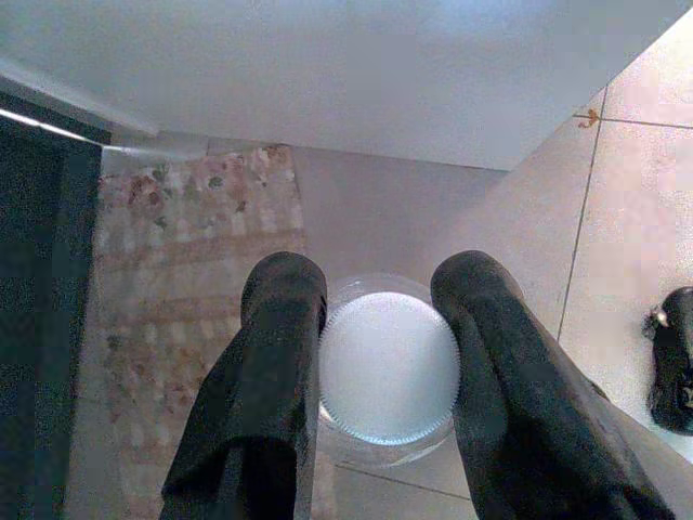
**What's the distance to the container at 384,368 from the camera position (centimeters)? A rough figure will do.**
8 cm

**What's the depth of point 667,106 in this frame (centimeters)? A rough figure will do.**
58 cm

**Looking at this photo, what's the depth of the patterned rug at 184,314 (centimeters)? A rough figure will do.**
72 cm

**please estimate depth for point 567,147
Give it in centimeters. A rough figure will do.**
60 cm

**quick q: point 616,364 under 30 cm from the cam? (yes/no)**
no

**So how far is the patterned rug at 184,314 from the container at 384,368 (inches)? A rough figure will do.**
28 in

